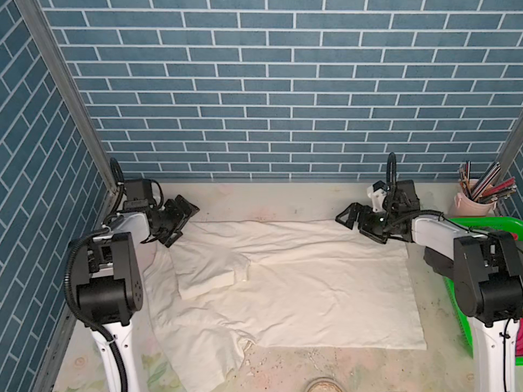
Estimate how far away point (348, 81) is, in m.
1.007
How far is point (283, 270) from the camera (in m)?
1.032
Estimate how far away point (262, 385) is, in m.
0.852
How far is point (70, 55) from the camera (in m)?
0.952
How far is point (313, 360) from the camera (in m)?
0.883
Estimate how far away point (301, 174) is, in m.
1.258
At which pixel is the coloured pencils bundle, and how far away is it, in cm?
(486, 185), 107.1 cm
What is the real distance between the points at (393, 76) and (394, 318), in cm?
59.6
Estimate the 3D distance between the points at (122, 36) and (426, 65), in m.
0.724
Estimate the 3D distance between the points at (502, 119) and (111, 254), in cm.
104.3
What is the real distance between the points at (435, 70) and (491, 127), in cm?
27.7
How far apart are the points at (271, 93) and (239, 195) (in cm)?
33.2
